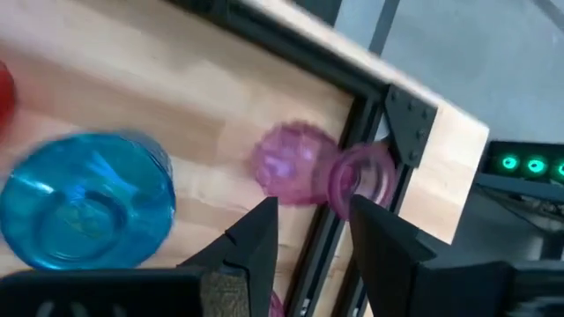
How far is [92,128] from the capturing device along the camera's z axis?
18.3cm

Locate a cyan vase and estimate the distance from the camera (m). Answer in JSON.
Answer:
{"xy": [84, 198], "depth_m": 0.106}

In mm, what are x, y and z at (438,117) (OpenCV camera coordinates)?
(157, -43, 297)

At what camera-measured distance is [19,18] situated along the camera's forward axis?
0.536 ft

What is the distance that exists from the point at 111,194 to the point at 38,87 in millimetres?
117

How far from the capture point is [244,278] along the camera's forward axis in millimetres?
55

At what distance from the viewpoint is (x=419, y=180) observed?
298 millimetres

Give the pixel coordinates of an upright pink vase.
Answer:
(290, 165)

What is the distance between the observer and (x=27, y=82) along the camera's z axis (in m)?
0.17

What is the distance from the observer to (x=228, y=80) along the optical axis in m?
0.21

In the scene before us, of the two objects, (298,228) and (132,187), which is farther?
(298,228)

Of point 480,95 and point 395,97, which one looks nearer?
point 395,97

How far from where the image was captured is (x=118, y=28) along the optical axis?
182 mm

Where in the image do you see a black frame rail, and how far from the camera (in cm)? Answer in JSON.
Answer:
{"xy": [352, 98], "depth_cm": 25.5}

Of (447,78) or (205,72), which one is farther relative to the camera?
(447,78)

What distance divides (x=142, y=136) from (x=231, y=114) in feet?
0.21

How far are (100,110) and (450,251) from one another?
0.674 ft

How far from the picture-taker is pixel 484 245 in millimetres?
1368

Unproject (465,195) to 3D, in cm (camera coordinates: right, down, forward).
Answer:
(20.7, 4.3, 32.9)

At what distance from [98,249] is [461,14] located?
6.009 feet

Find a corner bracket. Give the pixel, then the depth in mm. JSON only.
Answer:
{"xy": [410, 124], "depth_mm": 253}
